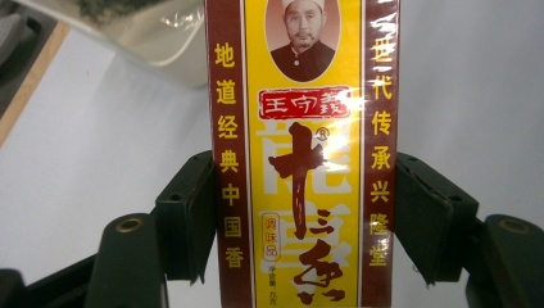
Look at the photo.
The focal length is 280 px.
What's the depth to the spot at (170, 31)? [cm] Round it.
Approximately 25 cm.
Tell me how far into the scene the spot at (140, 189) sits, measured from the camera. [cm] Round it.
The depth is 23 cm.
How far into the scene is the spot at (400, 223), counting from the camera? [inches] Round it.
Somewhere near 3 in.
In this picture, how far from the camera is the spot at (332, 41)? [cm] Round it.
Roughly 8 cm from the viewpoint.
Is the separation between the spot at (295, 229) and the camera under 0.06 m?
no
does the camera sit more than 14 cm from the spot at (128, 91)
yes
